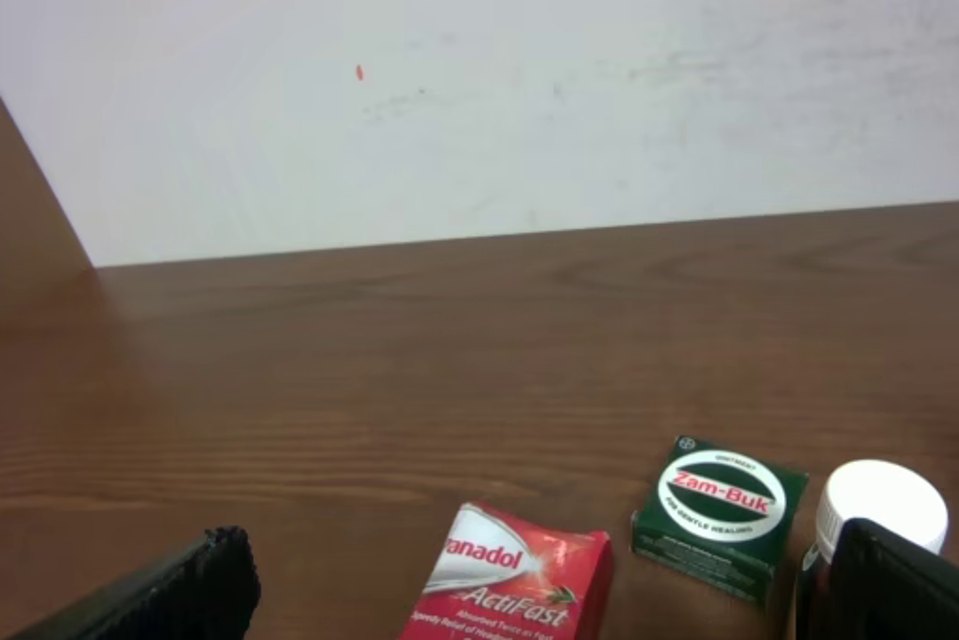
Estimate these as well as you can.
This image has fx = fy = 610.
measured distance the red Panadol packet located at 509,609 to the green Zam-Buk box located at 714,518:
3.9 inches
the green Zam-Buk box depth (from camera):
10.5 inches
gripper opening for the green Zam-Buk box:
2.4 inches
